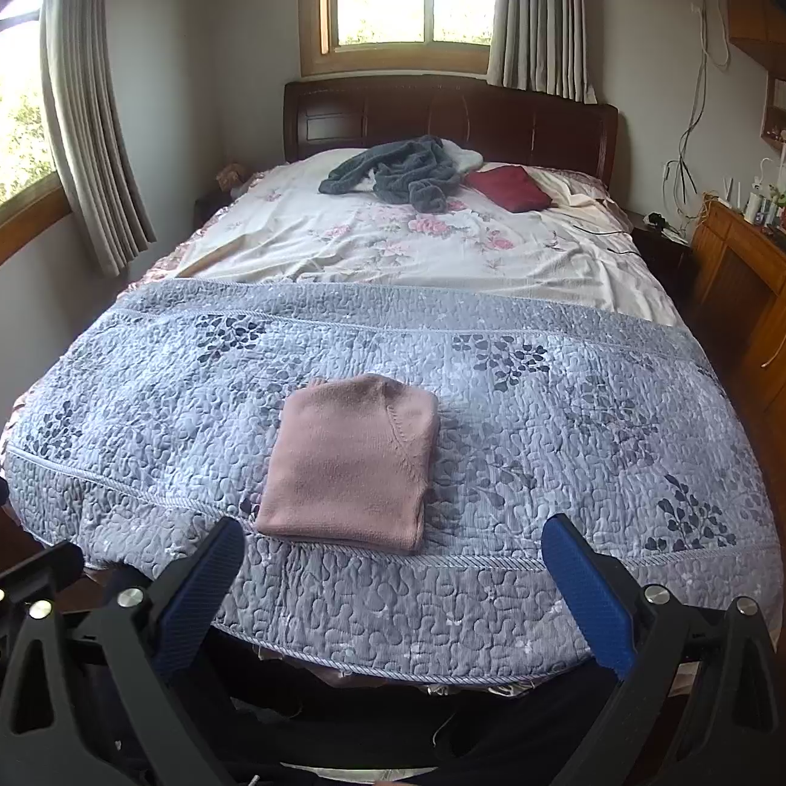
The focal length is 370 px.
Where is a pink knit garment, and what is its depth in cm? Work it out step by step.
Pixel: (350, 462)
Endpoints: (273, 447), (431, 472)
Span in pixels = √((431 − 273)² + (472 − 447)²) = 160 px
Real span ≈ 22.3 cm
Depth = focal length × real span ÷ span in pixels = 370 × 22.3 ÷ 160 = 51.6 cm
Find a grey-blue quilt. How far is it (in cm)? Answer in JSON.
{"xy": [562, 423], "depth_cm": 56.8}
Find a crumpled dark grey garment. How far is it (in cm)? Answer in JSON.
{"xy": [398, 165], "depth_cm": 129.4}
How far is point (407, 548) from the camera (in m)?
0.43
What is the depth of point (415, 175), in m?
1.24
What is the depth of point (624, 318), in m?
0.78
